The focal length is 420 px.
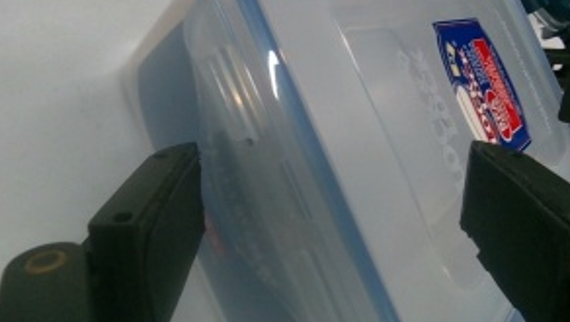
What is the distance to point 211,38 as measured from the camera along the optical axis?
0.241ft

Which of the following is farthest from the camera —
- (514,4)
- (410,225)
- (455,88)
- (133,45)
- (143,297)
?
(514,4)

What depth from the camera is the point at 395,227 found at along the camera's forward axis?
91 mm

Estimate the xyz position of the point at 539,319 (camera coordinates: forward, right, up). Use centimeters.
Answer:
(6.4, 3.8, -2.4)

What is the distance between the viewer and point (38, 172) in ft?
0.367

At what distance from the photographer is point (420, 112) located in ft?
0.321

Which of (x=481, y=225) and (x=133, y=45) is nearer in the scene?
(x=481, y=225)

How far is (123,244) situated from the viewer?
0.210ft

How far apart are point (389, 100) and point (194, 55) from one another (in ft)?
0.138

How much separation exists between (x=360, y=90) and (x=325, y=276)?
3.7 centimetres

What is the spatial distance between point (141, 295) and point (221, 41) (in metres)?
0.043

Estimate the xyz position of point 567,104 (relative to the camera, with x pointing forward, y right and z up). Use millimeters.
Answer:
(191, 130, 26)

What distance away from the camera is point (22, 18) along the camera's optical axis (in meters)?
0.119

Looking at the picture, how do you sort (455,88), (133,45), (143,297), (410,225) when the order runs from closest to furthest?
(143,297)
(410,225)
(455,88)
(133,45)

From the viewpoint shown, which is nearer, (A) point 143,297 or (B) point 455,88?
(A) point 143,297

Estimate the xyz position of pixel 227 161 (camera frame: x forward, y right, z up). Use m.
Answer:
(0.081, -0.011, 0.000)

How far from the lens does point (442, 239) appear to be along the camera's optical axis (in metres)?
0.090

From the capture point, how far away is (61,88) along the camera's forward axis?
0.121 meters

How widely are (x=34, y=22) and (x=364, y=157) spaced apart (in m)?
0.104

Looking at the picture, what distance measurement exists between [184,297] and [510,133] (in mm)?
117

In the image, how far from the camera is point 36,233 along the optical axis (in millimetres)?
108

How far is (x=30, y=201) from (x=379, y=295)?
0.293 ft

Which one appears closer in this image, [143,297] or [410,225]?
[143,297]
